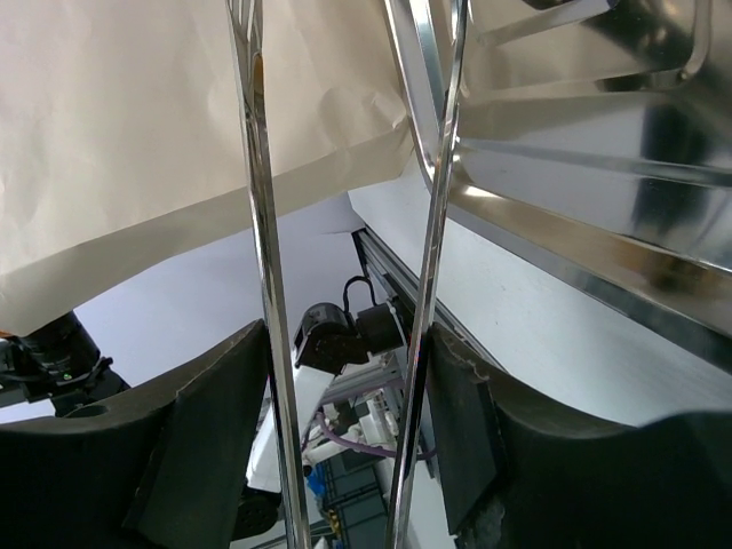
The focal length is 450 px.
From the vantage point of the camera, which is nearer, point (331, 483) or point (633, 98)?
point (633, 98)

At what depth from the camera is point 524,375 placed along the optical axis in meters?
0.271

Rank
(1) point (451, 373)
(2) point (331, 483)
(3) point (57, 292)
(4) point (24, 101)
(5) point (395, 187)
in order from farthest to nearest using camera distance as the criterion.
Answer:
(2) point (331, 483) → (5) point (395, 187) → (3) point (57, 292) → (4) point (24, 101) → (1) point (451, 373)

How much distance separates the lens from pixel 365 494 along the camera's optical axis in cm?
281.1

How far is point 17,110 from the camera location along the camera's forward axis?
0.263m

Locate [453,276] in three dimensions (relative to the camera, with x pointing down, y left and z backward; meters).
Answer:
(-0.004, -0.067, -0.346)

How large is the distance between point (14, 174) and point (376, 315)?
1.327ft

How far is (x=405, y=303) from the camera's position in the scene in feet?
1.881

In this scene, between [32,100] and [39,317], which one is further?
[39,317]

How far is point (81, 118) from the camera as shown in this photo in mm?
264

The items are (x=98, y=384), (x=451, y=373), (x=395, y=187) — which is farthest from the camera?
(x=98, y=384)

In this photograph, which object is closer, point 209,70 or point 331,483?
point 209,70

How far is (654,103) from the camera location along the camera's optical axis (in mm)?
114

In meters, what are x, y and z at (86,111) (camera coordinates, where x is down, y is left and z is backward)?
(-0.101, 0.167, -0.264)

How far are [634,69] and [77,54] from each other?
0.970 ft

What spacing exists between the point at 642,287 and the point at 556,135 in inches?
2.45

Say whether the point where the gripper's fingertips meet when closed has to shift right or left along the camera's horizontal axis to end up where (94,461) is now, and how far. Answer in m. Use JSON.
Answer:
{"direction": "left", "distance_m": 0.027}

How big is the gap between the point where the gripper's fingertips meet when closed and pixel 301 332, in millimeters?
453

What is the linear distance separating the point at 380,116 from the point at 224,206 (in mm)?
117

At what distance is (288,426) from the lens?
0.442 ft

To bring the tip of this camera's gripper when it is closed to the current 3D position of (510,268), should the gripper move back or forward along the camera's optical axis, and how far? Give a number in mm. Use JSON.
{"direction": "forward", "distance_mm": 87}

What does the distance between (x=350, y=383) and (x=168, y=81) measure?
746mm

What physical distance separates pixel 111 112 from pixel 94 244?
7.9cm

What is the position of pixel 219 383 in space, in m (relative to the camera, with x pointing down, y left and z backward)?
(0.023, 0.032, -0.098)

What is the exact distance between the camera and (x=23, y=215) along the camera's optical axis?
0.866 ft

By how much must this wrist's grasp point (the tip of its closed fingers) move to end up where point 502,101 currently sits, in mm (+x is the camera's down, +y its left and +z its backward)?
(-92, -64, -38)

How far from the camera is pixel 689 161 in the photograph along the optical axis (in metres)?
0.110
